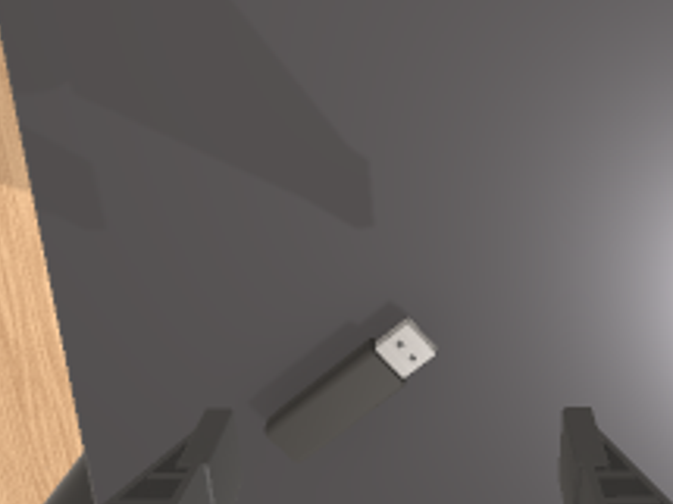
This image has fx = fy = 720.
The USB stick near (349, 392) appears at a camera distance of 201 mm.
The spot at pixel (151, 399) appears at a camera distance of 221 mm.
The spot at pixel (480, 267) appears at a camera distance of 193 mm.
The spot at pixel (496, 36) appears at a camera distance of 171 mm.
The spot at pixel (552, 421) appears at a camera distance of 206 mm.
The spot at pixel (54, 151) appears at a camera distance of 198 mm.
